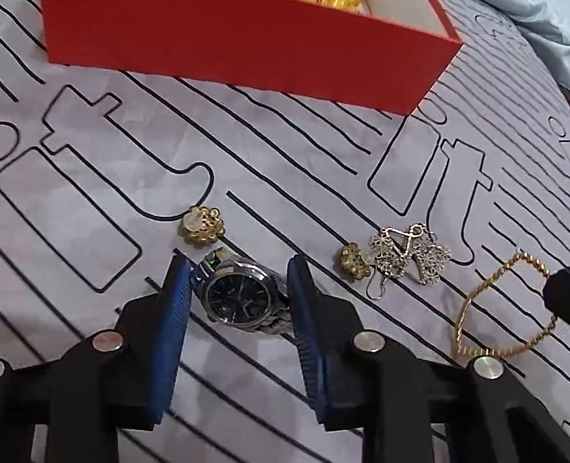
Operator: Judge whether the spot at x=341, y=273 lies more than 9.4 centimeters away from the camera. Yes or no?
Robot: yes
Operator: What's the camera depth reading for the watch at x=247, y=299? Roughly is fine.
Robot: 12 centimeters
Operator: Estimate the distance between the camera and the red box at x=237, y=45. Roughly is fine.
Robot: 18 centimeters
